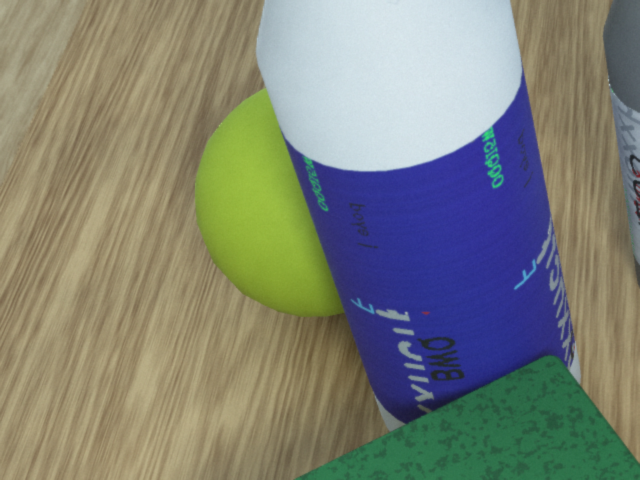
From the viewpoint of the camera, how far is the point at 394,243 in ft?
1.19

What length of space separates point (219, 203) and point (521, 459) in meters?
0.13

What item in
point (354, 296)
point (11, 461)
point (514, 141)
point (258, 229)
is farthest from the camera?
point (11, 461)

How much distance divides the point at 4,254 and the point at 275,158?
0.16 metres

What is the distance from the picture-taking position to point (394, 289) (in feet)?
1.24

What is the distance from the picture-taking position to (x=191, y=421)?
467 millimetres

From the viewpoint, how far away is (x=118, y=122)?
23.30 inches

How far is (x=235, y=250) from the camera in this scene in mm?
448

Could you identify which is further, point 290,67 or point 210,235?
point 210,235

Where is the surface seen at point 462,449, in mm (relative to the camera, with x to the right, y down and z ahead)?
(38, 56, 383)

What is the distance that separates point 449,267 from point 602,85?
0.19 m

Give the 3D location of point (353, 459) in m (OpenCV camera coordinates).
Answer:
(0.009, 0.059, 0.390)

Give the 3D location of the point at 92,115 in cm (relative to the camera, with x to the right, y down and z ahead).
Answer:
(-9.5, -5.2, 60.0)

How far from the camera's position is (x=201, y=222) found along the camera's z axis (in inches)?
18.17

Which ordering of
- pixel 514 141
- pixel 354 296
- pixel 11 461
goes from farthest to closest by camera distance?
pixel 11 461
pixel 354 296
pixel 514 141

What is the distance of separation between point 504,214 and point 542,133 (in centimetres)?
16.4

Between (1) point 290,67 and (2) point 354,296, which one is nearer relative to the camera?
(1) point 290,67

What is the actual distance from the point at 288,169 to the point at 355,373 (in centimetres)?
7.3

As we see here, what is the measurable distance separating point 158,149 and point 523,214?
0.23 m

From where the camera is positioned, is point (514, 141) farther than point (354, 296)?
No

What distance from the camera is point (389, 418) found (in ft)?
1.42

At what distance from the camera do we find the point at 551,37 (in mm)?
561

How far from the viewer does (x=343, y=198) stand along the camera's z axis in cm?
35.9
